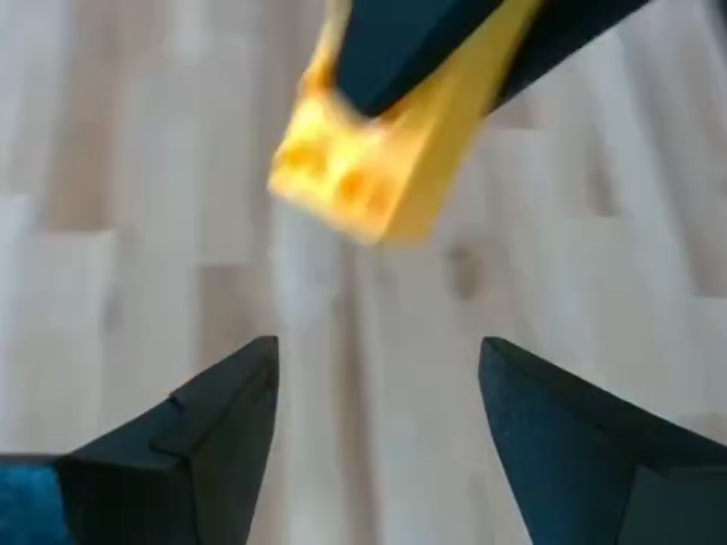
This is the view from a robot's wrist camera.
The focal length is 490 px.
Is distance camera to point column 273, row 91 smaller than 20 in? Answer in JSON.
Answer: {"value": true}
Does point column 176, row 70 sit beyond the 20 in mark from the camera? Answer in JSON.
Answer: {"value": false}
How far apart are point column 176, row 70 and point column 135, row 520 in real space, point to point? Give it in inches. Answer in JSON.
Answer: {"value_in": 12.0}
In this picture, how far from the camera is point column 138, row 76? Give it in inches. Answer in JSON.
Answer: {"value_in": 11.3}
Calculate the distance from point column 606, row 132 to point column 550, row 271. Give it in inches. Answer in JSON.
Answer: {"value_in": 4.8}
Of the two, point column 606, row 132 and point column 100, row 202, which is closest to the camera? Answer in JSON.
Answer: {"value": "point column 100, row 202"}
